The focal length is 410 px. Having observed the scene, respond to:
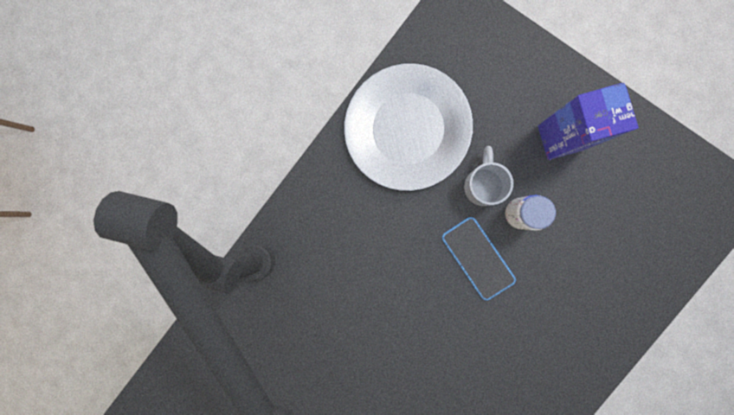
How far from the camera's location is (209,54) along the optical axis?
1.754 meters

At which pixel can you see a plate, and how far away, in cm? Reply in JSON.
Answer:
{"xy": [408, 126], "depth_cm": 84.5}

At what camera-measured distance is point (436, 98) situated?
32.95 inches

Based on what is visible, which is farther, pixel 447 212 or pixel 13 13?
pixel 13 13

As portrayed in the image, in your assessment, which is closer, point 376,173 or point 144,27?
point 376,173

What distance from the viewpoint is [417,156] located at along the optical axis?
0.842 meters

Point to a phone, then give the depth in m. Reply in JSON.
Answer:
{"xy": [479, 258], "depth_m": 0.818}

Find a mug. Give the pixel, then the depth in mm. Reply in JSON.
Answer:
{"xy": [488, 181], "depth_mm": 825}

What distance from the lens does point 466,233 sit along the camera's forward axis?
822 mm

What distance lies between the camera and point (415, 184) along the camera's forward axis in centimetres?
82.5

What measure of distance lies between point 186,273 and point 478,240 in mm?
548

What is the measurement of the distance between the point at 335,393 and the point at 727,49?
1.834 meters

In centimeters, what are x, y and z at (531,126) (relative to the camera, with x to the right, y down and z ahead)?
(32.9, -16.1, 82.2)

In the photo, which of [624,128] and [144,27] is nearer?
[624,128]

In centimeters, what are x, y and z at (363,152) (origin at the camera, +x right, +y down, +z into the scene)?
(-0.8, -11.3, 84.4)

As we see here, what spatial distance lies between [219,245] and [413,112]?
1.189m

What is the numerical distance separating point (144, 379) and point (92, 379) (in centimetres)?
117.8

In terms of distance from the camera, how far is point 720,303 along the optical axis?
1.508 m

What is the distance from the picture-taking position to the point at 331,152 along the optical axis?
0.866 metres

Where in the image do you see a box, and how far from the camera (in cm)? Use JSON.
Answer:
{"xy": [588, 121], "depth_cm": 61.7}

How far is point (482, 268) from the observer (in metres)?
0.817
